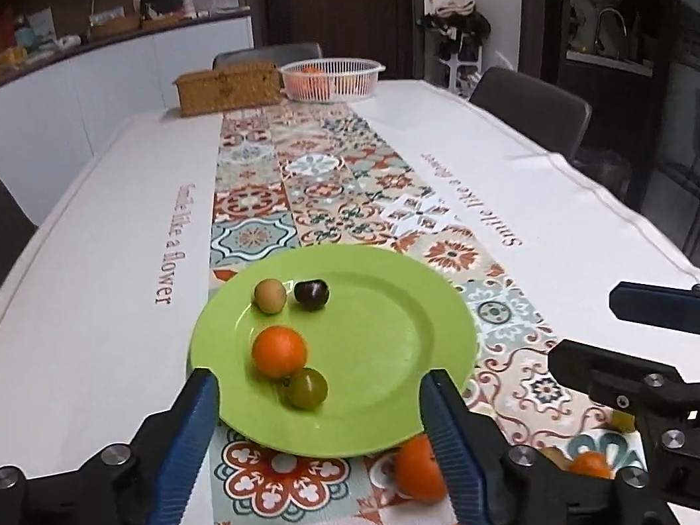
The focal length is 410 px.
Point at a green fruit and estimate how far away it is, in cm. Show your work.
Position in the image: (303, 388)
Opposite edges: (289, 403), (319, 373)
Size in pixels = √((319 − 289)² + (403 − 373)²) = 42 px
Real size ≈ 2.8 cm
Depth = focal length × real size ÷ size in pixels = 410 × 2.8 ÷ 42 = 27.3 cm
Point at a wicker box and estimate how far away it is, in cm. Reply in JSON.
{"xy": [251, 83], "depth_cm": 90.2}
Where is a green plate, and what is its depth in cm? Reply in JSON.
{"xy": [391, 323], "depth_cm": 32.9}
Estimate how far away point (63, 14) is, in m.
1.515
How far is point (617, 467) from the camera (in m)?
0.202
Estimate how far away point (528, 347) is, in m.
0.301
